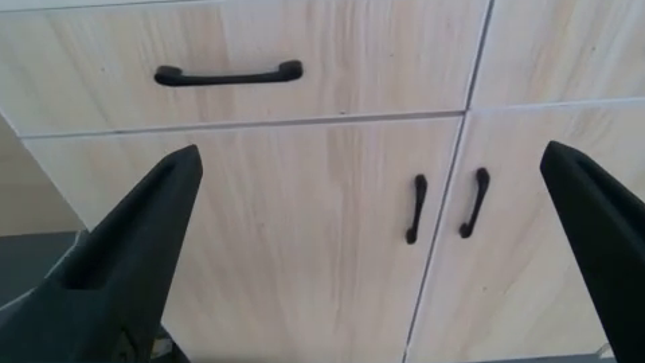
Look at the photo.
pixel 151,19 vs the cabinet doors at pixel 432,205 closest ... pixel 151,19
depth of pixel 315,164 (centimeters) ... 53.0
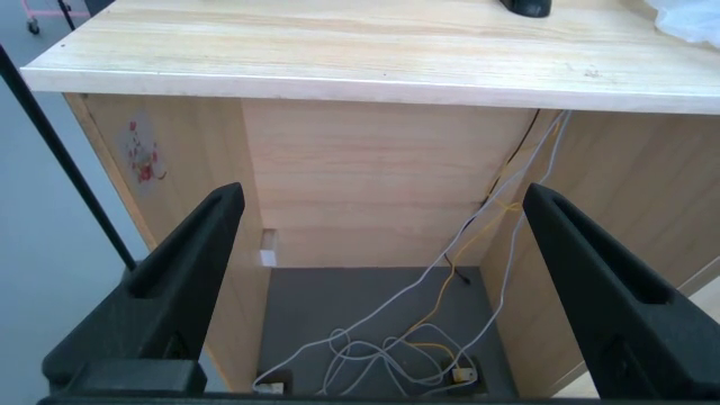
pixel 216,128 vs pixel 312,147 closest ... pixel 216,128
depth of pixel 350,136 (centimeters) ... 92.0
